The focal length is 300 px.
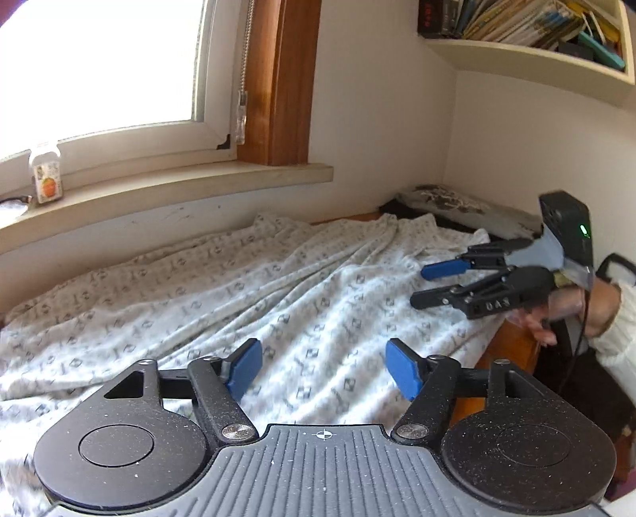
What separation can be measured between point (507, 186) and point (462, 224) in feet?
1.087

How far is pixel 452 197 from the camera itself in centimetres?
66.8

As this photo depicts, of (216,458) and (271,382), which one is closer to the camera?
(216,458)

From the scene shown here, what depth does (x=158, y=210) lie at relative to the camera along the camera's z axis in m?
0.341

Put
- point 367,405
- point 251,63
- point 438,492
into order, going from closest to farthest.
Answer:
1. point 438,492
2. point 367,405
3. point 251,63

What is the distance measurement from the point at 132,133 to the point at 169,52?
0.155m

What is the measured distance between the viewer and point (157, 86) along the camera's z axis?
35.9cm

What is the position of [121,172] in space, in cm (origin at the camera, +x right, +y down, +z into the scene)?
(-30.7, -14.6, 35.7)

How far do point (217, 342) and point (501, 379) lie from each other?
0.663 ft

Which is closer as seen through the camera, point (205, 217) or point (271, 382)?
point (271, 382)

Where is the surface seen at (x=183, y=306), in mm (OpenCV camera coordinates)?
(-139, 35, 268)

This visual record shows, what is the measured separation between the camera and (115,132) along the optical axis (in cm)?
32.5

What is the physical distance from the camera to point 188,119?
1.371 feet

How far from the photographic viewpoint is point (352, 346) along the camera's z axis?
0.232 metres

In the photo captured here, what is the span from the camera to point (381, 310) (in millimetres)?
277

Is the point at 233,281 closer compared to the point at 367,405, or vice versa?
the point at 367,405

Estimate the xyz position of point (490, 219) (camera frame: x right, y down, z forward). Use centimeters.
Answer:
(34.2, -10.4, 54.7)

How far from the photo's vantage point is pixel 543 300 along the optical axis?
0.693 feet

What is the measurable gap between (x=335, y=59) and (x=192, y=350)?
49.9 centimetres

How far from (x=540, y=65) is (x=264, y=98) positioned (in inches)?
25.78

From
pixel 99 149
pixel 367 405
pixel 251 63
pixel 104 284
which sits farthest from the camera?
pixel 251 63

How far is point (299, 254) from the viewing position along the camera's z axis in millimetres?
388

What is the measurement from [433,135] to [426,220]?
345 mm
